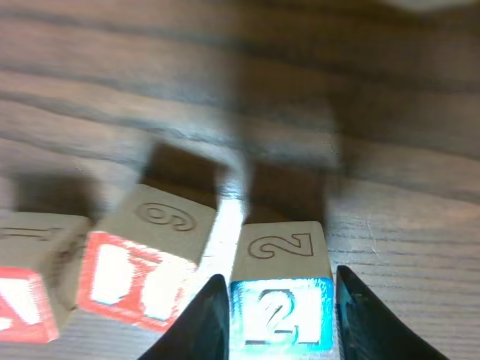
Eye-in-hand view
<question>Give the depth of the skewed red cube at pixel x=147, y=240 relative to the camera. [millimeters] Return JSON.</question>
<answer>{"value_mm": 90}</answer>
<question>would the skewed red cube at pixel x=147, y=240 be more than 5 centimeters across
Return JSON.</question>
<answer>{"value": false}</answer>
